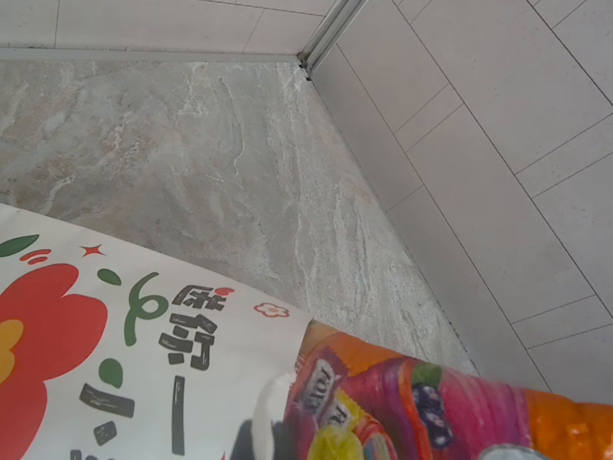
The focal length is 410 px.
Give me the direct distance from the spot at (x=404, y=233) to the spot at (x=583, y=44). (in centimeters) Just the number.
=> 36.6
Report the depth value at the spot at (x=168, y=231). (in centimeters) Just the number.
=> 46.2
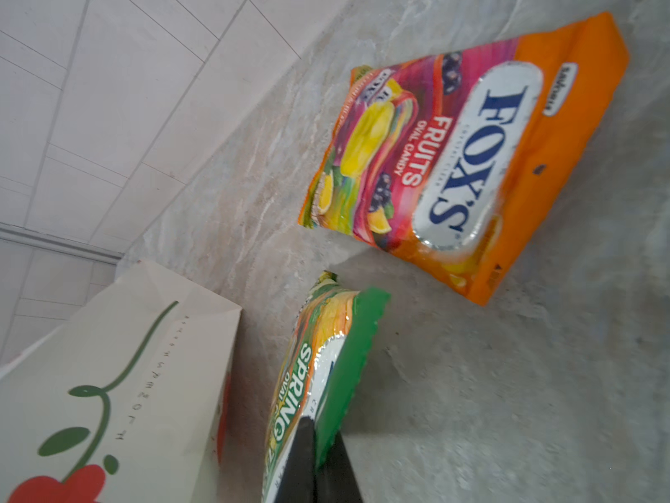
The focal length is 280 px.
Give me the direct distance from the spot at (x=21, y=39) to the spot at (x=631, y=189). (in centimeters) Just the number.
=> 58.5
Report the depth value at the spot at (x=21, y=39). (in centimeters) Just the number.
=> 33.1
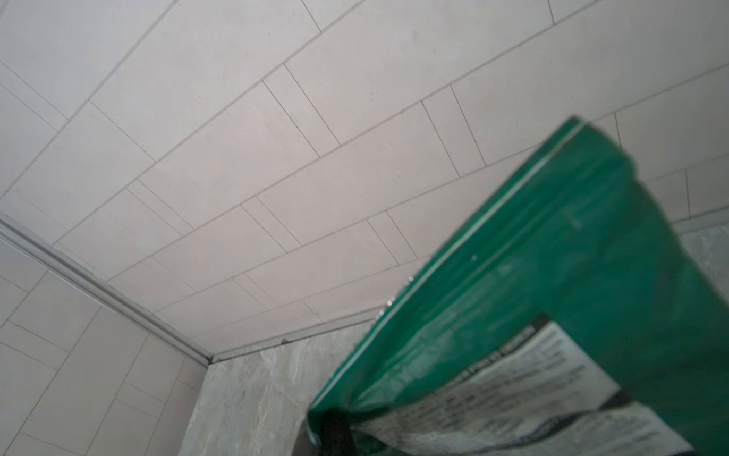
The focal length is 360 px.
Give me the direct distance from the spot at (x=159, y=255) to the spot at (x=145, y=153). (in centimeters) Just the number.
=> 24.1
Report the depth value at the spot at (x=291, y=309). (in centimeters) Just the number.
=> 78.0
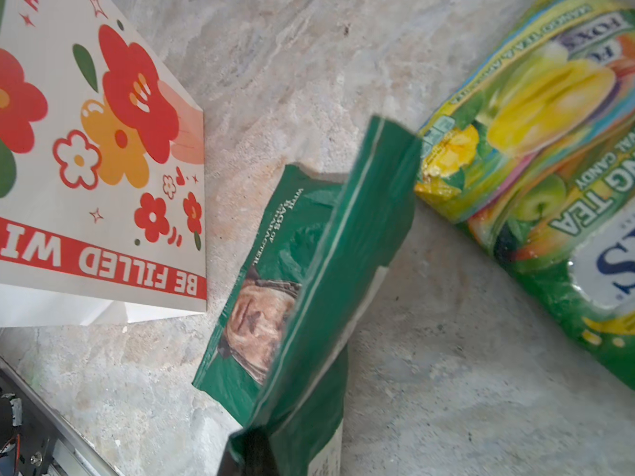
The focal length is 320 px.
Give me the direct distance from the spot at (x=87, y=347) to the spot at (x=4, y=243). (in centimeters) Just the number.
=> 26.0
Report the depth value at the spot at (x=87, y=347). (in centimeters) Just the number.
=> 33.2
